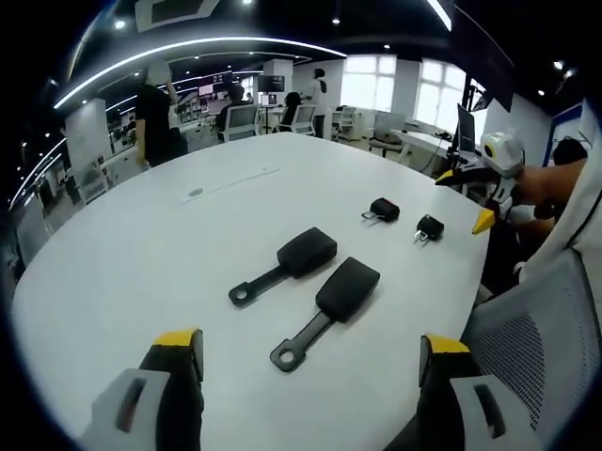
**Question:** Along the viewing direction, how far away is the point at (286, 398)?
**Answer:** I'd estimate 14.3 centimeters.

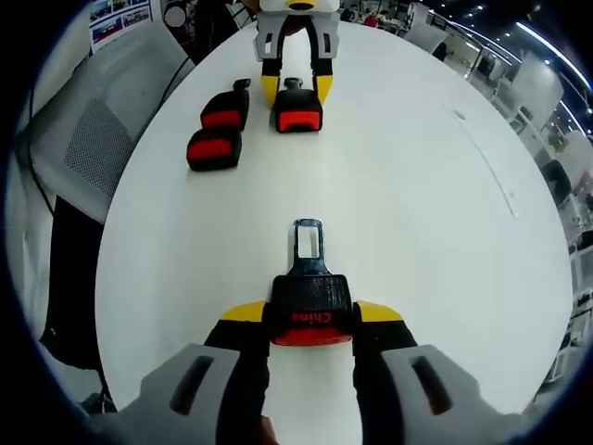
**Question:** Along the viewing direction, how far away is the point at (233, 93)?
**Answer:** I'd estimate 19.3 centimeters.

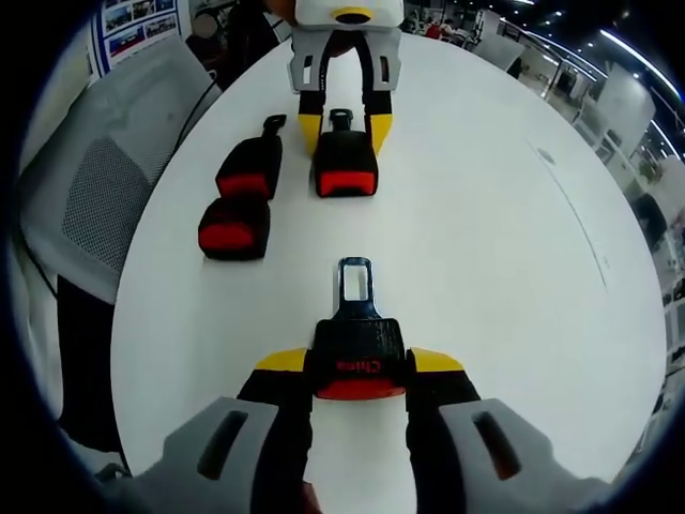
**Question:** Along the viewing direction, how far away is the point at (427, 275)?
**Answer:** I'd estimate 16.1 centimeters.

